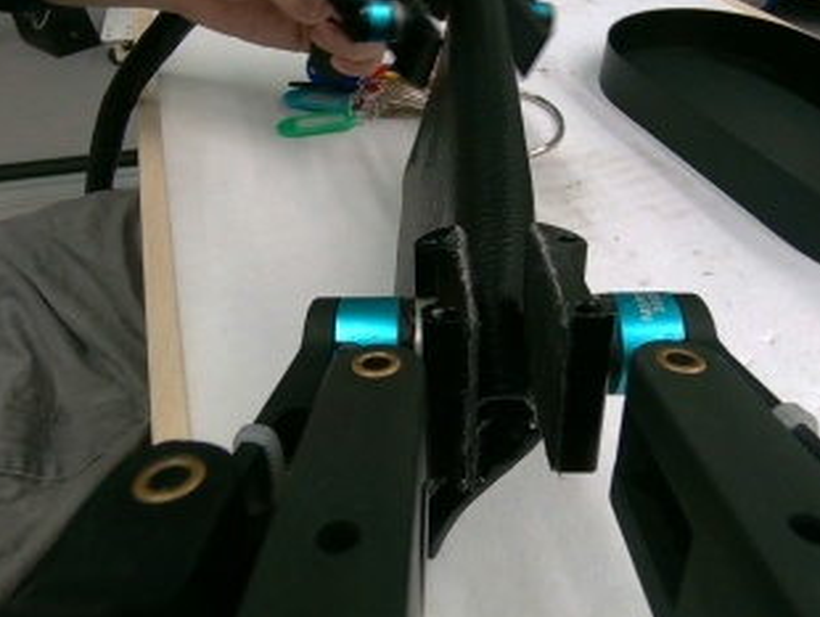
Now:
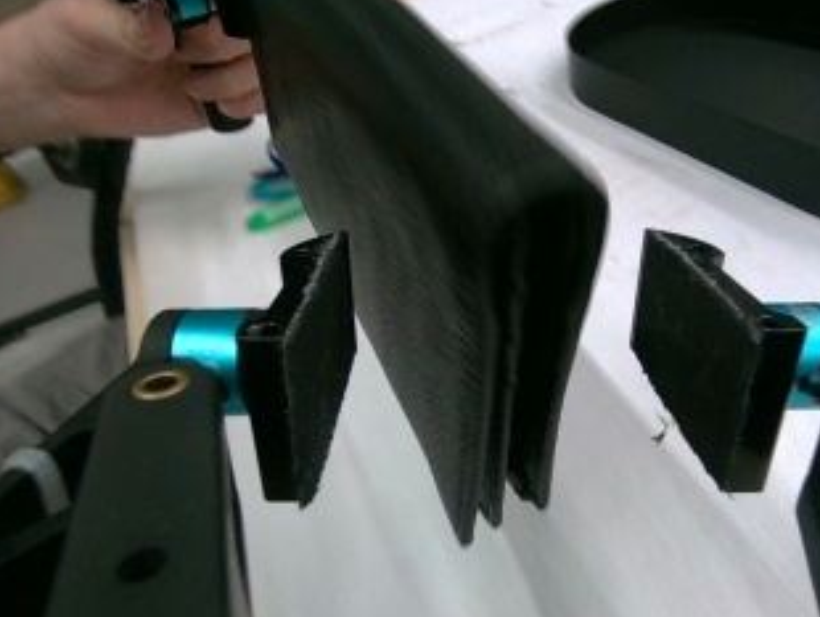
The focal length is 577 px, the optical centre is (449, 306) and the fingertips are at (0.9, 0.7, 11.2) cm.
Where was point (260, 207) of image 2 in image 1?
[293, 116]
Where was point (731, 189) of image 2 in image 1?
[724, 205]
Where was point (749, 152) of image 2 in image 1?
[748, 176]
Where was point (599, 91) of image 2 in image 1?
[625, 92]
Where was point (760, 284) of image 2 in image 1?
[735, 288]
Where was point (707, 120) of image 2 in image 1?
[719, 141]
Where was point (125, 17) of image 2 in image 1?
out of view
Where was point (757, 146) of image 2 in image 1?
[756, 173]
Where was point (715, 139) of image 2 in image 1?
[720, 160]
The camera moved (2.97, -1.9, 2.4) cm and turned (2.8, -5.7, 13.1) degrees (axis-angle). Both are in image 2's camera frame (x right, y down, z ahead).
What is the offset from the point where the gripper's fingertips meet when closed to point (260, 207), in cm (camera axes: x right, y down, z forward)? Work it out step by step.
Match in image 1: (293, 116)
Lens distortion: small
With the camera's turn undone = (293, 116) rotated by (-2.8, 5.7, -13.1) degrees = (320, 183)
Parallax in x = 320 - 260 = 60 px
Pixels from centre = 320 - 449 = -129 px
Depth = (focal length * move right - pixels from centre * move ahead) / parallax = (577 * 2.97 - (-129) * 2.4) / 60 = (1713.69 - (-309.6)) / 60 = 2023.29 / 60 = 33.7 cm
Right of the camera = (x - centre x) * depth / focal length = (260 - 449) * 33.7 / 577 = -11.0 cm
Down from the camera = (y - centre y) * depth / focal length = (207 - 306) * 33.7 / 577 = -5.8 cm
From the fingertips = (right, down, depth) - fingertips = (-11.0, -5.8, 33.7) - (0.9, 0.7, 11.2) = (-11.9, -6.5, 22.5) cm
Would closing now pinch that exact spot? no
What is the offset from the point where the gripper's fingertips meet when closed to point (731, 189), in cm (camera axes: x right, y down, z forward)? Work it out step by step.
Match in image 1: (724, 205)
Lens distortion: small
With the camera's turn undone = (724, 205) rotated by (-2.8, 5.7, -13.1) degrees = (766, 160)
Parallax in x = 766 - 731 = 35 px
Pixels from centre = 766 - 449 = 317 px
Depth = (focal length * move right - pixels from centre * move ahead) / parallax = (577 * 2.97 - 317 * 2.4) / 35 = (1713.69 - 760.8) / 35 = 952.89 / 35 = 27.2 cm
Right of the camera = (x - centre x) * depth / focal length = (731 - 449) * 27.2 / 577 = 13.3 cm
Down from the camera = (y - centre y) * depth / focal length = (189 - 306) * 27.2 / 577 = -5.5 cm
From the fingertips = (right, down, depth) - fingertips = (13.3, -5.5, 27.2) - (0.9, 0.7, 11.2) = (12.4, -6.2, 16.0) cm
Would closing now pinch that exact spot? no
